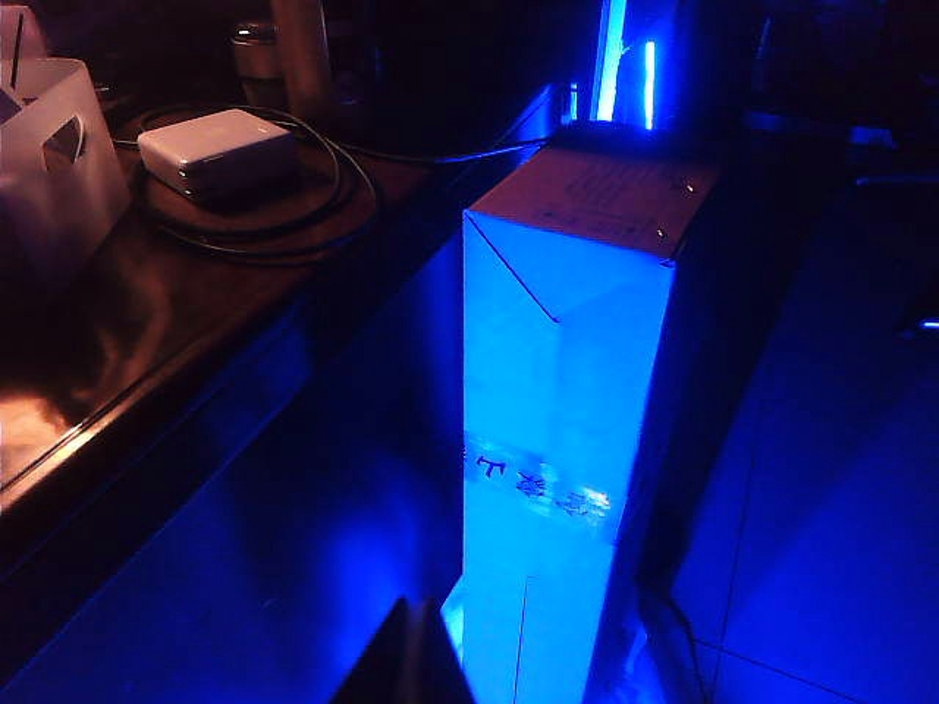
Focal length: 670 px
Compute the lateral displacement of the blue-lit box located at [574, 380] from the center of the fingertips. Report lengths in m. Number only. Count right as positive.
0.058
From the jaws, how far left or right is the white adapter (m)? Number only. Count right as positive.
-0.168
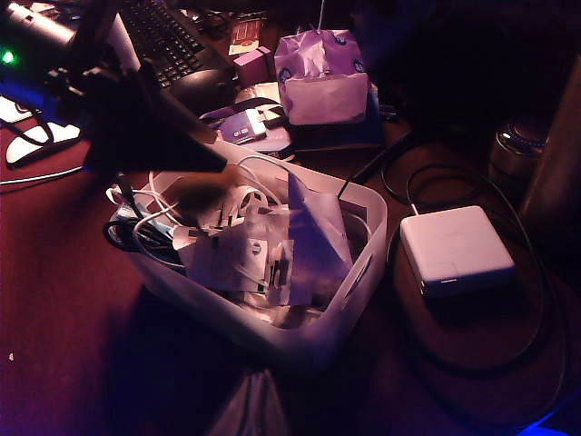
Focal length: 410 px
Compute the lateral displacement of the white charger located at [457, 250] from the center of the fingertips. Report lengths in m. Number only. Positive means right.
0.148
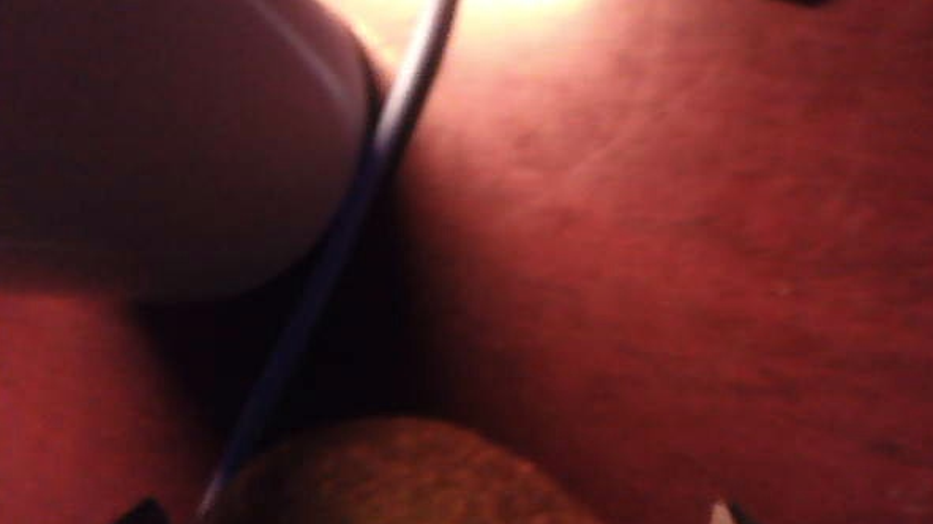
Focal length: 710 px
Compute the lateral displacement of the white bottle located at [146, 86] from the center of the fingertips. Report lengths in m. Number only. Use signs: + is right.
-0.030
